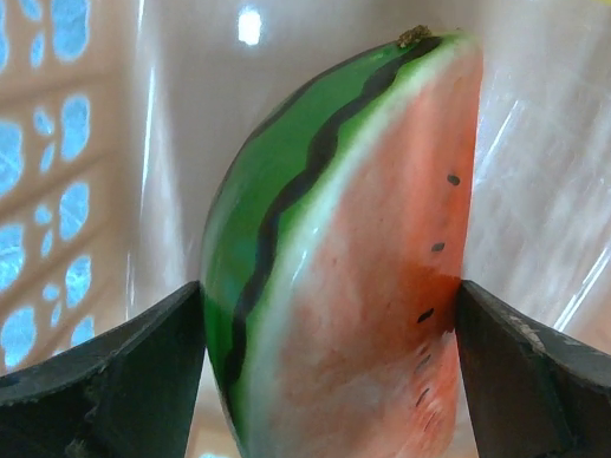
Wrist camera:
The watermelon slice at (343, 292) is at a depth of 4 in.
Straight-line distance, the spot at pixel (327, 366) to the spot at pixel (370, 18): 3 in.
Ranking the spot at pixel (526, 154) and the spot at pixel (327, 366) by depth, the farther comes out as the spot at pixel (526, 154).
